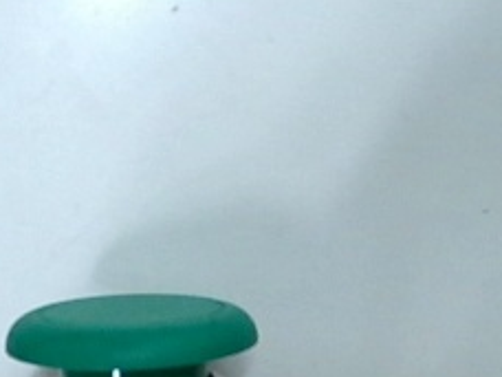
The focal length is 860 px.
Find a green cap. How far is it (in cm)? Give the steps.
Location: (128, 349)
Edge pixels: (7, 351), (241, 351)
Span in the image = 241 - 7 = 234 px
Real span ≈ 3.6 cm
Distance = focal length * real span / span in the image = 860 * 3.6 / 234 = 13.2 cm
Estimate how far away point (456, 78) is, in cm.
19.6
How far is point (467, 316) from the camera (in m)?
0.204
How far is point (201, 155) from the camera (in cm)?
19.7
